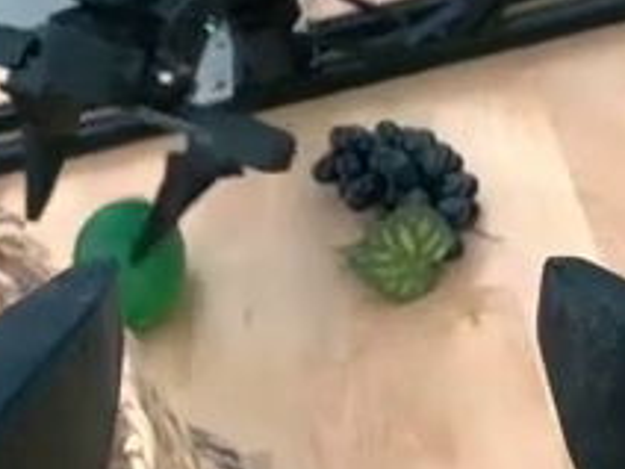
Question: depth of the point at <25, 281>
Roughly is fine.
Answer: about 40 cm

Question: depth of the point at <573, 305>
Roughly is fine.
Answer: about 10 cm

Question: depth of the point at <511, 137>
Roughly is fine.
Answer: about 61 cm

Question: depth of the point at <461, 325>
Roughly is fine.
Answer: about 52 cm

